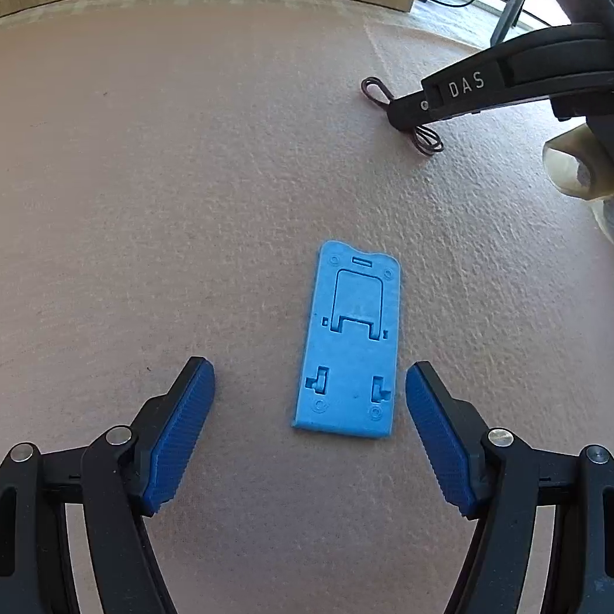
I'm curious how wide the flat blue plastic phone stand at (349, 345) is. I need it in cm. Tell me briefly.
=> 3.8 centimeters or so.
